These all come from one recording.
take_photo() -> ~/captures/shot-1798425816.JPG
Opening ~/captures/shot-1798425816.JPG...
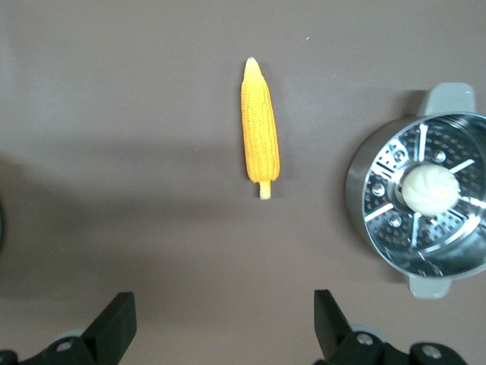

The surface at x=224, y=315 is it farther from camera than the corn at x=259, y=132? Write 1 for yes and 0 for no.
1
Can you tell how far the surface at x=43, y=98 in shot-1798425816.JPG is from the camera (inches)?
~18.7 in
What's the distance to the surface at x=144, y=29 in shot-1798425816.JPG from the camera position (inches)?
~17.9 in
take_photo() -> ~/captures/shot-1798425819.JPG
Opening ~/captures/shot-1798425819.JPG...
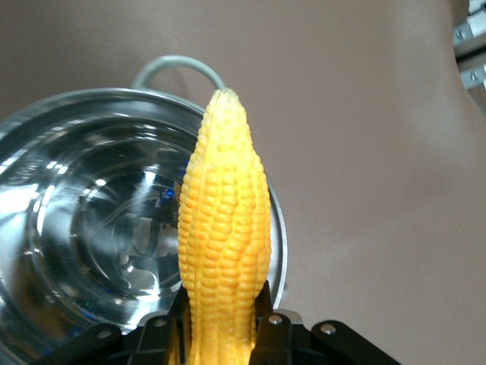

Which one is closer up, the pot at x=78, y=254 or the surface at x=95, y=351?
the surface at x=95, y=351
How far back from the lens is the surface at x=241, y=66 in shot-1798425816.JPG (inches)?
~18.1 in
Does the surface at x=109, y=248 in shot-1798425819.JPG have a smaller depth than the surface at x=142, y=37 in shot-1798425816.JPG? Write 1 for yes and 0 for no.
1
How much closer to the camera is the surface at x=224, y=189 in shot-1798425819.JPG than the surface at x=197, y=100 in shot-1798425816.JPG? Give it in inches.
13.4 in
